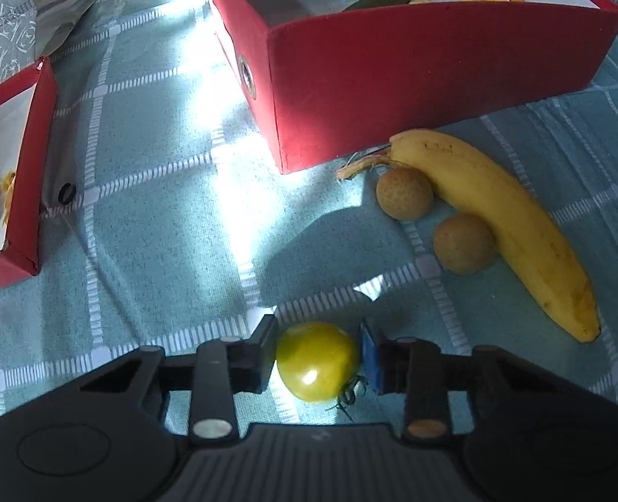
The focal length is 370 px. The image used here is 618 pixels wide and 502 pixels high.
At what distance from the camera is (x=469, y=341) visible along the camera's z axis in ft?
0.543

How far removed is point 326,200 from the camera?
198 millimetres

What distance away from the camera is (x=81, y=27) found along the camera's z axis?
0.955 feet

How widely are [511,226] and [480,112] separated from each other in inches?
4.03

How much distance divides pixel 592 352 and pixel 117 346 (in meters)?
0.259

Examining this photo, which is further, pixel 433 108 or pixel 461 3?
pixel 433 108

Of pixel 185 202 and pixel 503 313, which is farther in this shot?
pixel 185 202

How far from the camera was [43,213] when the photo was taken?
19.9 centimetres

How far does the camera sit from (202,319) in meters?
0.171

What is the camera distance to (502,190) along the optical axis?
6.66 inches

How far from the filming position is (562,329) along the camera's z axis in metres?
0.163

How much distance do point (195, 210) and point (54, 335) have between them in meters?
0.111

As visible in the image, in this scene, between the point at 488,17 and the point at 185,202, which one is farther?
the point at 185,202

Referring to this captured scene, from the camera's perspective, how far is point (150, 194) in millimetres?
201

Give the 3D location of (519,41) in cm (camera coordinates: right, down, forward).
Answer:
(12.5, -12.4, 16.5)

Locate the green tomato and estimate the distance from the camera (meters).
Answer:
(318,362), 0.130 meters

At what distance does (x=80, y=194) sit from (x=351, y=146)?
175 mm

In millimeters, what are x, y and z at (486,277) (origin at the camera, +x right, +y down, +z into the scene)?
(94, 15, 179)
